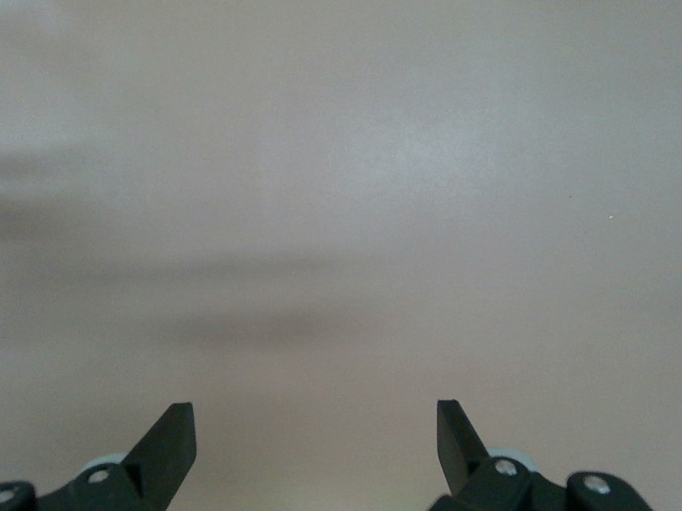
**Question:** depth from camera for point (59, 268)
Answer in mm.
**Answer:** approx. 615 mm

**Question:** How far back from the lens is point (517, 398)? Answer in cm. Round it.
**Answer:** approx. 62 cm

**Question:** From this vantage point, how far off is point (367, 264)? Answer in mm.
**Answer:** approx. 601 mm

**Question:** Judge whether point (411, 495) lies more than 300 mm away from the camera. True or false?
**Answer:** true

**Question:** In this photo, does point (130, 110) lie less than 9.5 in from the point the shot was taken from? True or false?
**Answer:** false

